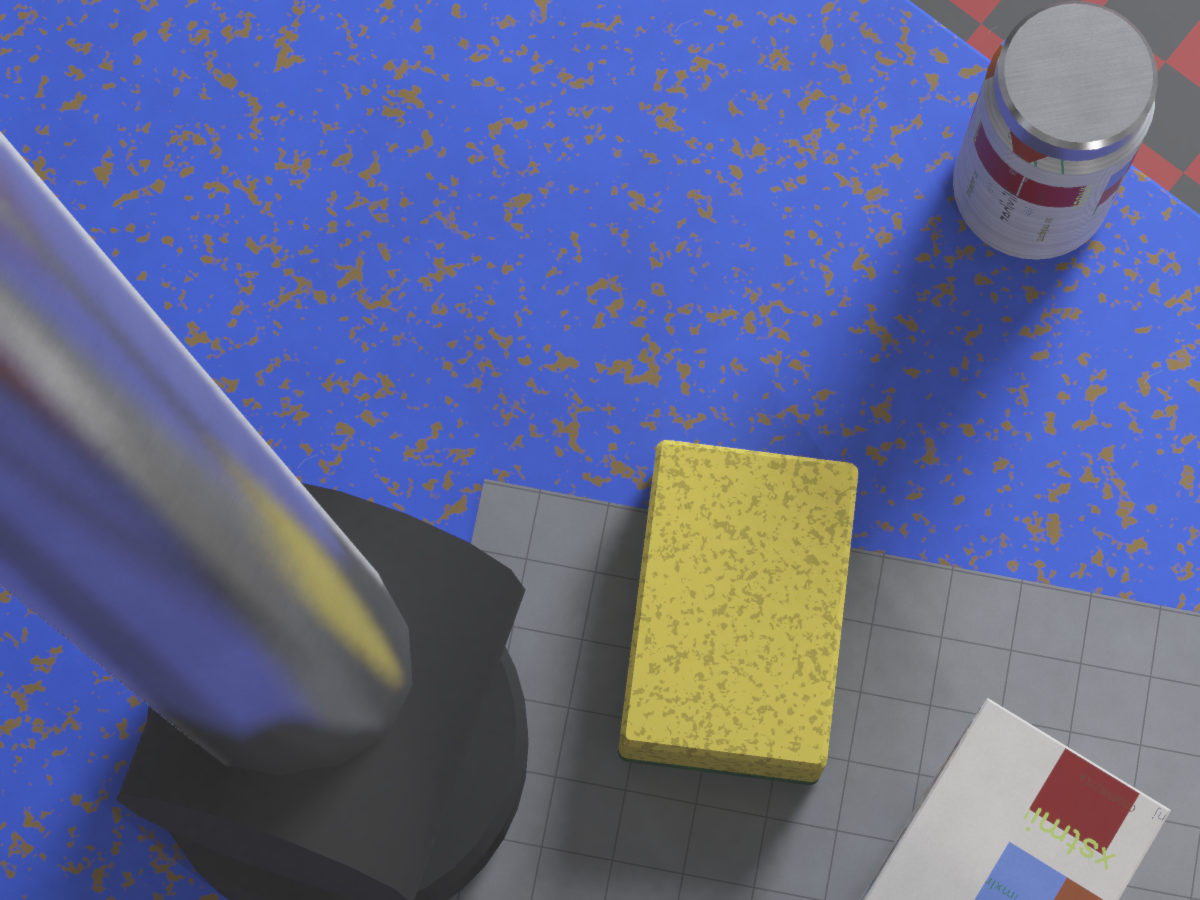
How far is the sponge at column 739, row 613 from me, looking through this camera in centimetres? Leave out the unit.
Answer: 116.7
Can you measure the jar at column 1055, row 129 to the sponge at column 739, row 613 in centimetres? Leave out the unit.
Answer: 20.5
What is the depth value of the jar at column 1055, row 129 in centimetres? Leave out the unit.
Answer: 113.0
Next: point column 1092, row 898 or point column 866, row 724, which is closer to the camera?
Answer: point column 1092, row 898
